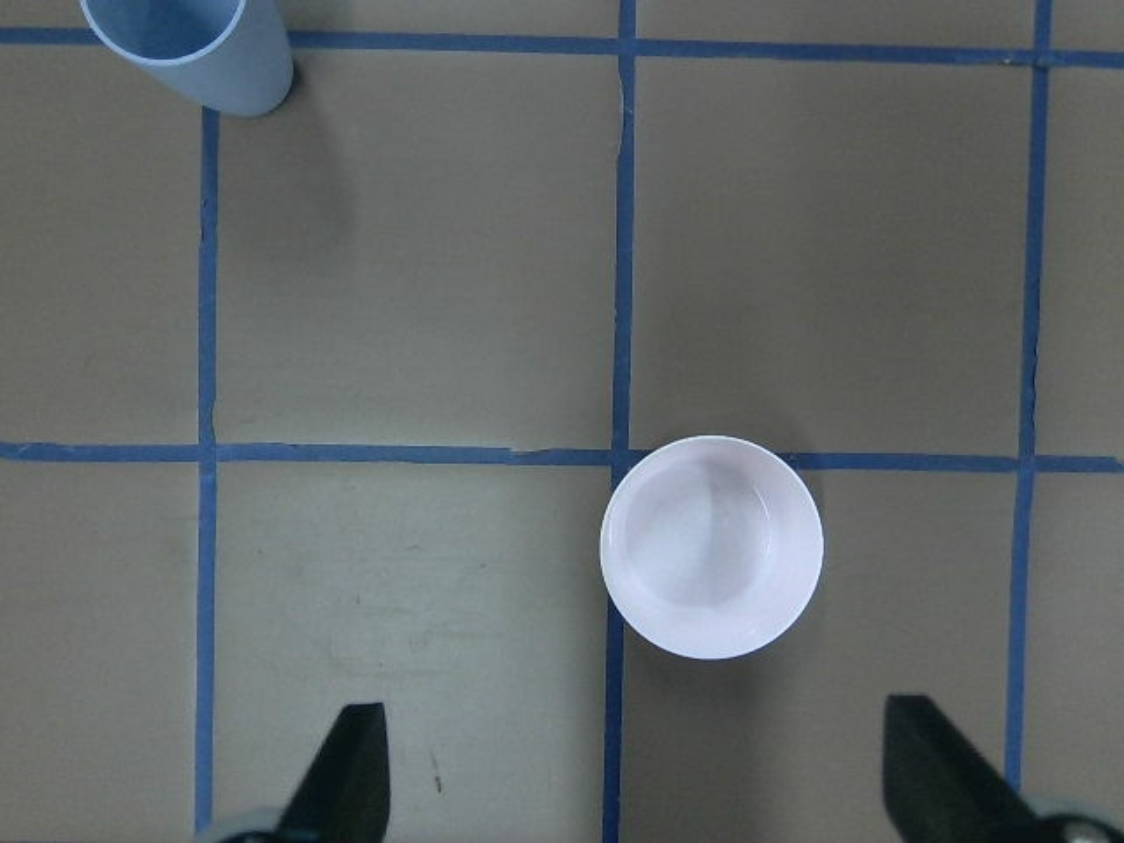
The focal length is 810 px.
- How far should the jaws open to grab the pink bowl?
- About 11.9 cm.
